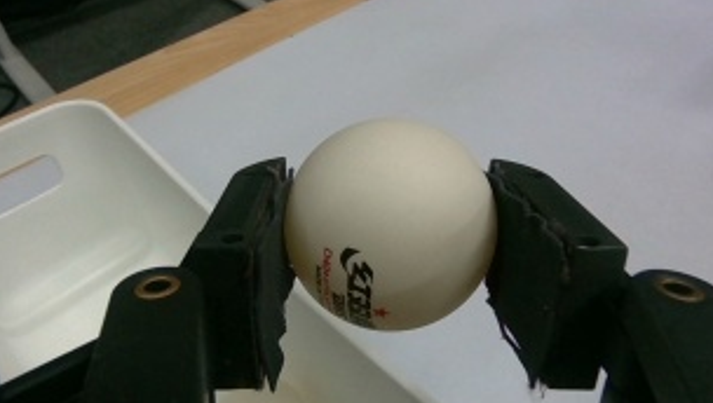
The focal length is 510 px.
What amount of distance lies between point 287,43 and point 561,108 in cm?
23.9

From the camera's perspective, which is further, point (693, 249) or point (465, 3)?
point (465, 3)

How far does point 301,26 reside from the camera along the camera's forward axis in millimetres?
515

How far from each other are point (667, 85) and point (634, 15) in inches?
4.72

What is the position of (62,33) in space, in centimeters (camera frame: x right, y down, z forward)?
(-99.0, -56.4, 165.7)

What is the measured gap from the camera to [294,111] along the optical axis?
386 millimetres

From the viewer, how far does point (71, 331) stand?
259 mm

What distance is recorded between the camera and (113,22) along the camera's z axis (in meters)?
1.710

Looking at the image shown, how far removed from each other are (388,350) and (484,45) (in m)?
0.313

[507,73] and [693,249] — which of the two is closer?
[693,249]

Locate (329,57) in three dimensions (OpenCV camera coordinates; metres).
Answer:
(-0.024, -0.125, 0.439)

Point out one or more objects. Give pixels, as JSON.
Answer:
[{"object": "white ping-pong ball", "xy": [390, 223]}]

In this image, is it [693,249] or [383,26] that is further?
[383,26]

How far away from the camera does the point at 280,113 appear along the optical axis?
0.382m

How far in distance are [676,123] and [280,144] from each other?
0.301 metres

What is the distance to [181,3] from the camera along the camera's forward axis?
1.803 m

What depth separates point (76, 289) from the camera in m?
0.274

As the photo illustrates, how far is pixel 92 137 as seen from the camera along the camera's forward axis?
24.7 centimetres
